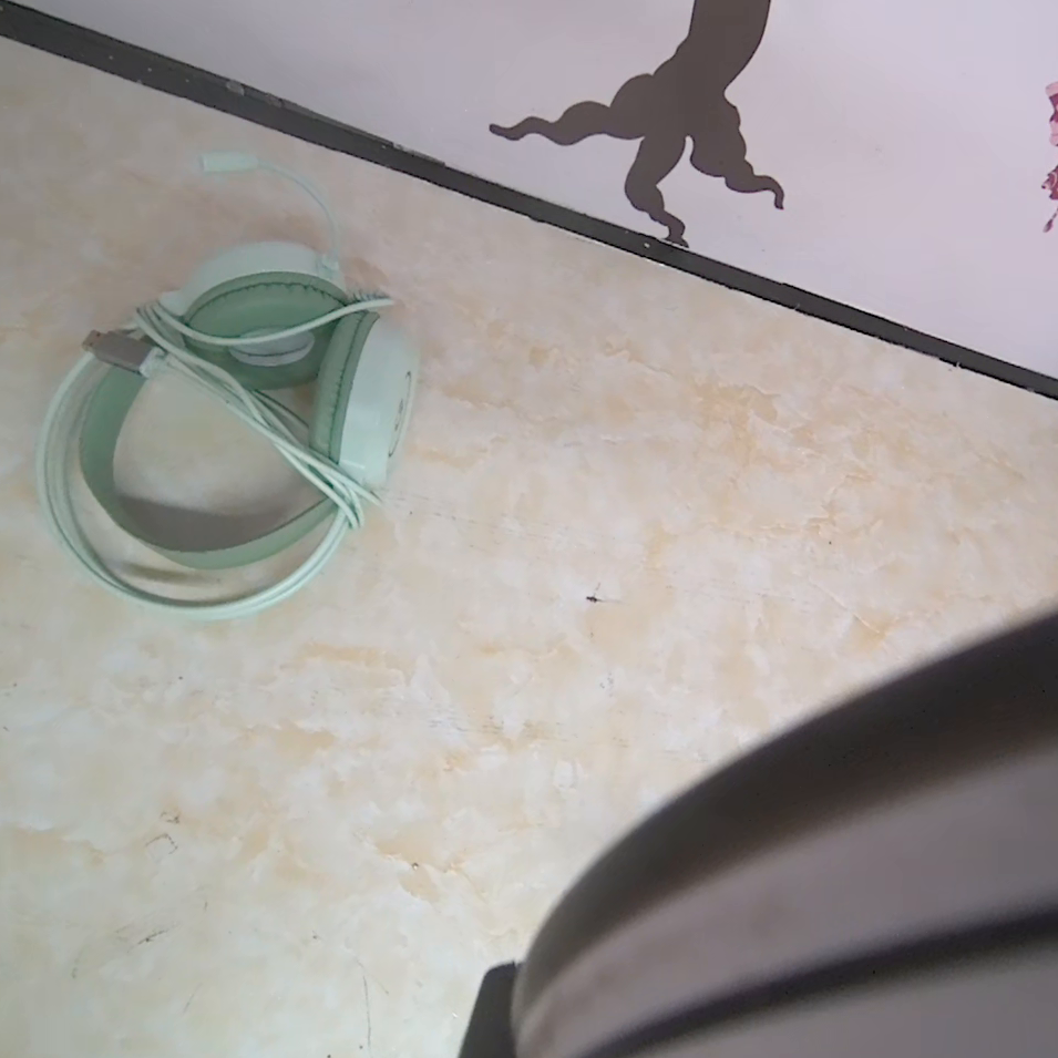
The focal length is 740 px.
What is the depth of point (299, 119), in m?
0.572
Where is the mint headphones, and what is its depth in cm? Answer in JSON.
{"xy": [260, 330], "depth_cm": 42.4}
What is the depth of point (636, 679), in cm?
53.4
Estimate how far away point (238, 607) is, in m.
0.451
